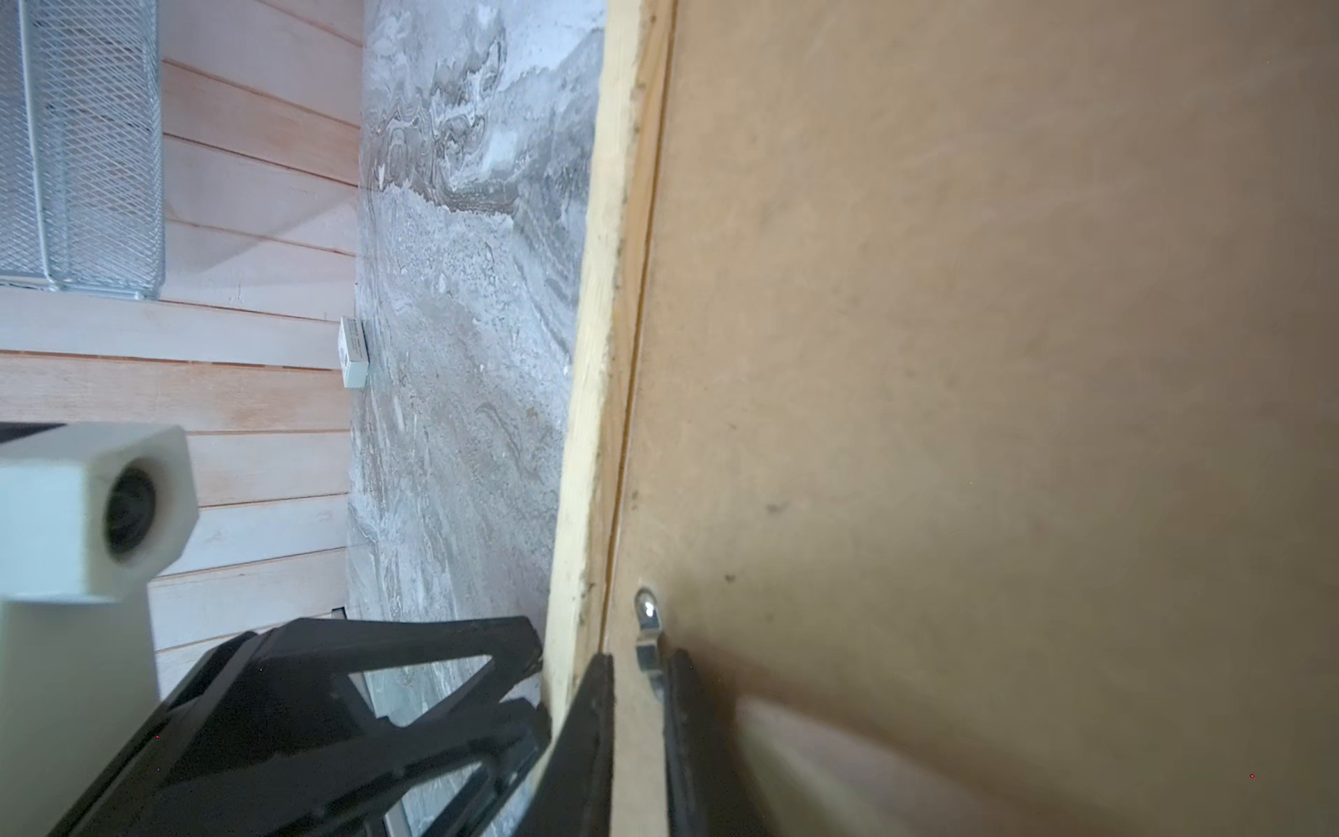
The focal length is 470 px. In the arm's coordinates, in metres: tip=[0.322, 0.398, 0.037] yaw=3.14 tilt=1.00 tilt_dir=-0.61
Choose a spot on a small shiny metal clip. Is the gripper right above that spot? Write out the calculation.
Small shiny metal clip: pixel (647, 637)
Going straight down, the gripper lands at: (659, 665)
Offset right in the image ≈ -0.006 m
Offset up in the image ≈ 0.003 m
Image right, in the arm's axes = (cos(yaw), sin(yaw)) = (cos(3.14), sin(3.14)) = (-1.000, 0.002)
Image up, in the arm's axes = (-sin(yaw), cos(yaw)) = (-0.002, -1.000)
Move = offset right × image right + offset up × image up = -0.006 × (-1.000, 0.002) + 0.003 × (-0.002, -1.000) = (0.006, -0.003) m
New position = tip + move = (0.322, 0.398) + (0.006, -0.003) = (0.328, 0.395) m
Distance to move = √(0.006² + (-0.003)²) = 0.007 m
Lined up (within 0.02 m)? 0.007 < 0.02, so yes
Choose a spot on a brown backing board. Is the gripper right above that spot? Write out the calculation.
Brown backing board: pixel (978, 362)
Going straight down, the gripper lands at: (659, 665)
Offset right in the image ≈ 0.057 m
Offset up in the image ≈ 0.054 m
Image right, in the arm's axes = (cos(yaw), sin(yaw)) = (cos(3.14), sin(3.14)) = (-1.000, 0.002)
Image up, in the arm's axes = (-sin(yaw), cos(yaw)) = (-0.002, -1.000)
Move = offset right × image right + offset up × image up = 0.057 × (-1.000, 0.002) + 0.054 × (-0.002, -1.000) = (-0.057, -0.054) m
New position = tip + move = (0.322, 0.398) + (-0.057, -0.054) = (0.265, 0.344) m
Distance to move = √((-0.057)² + (-0.054)²) = 0.079 m
Lined up (within 0.02 m)? 0.079 ≥ 0.02, so no
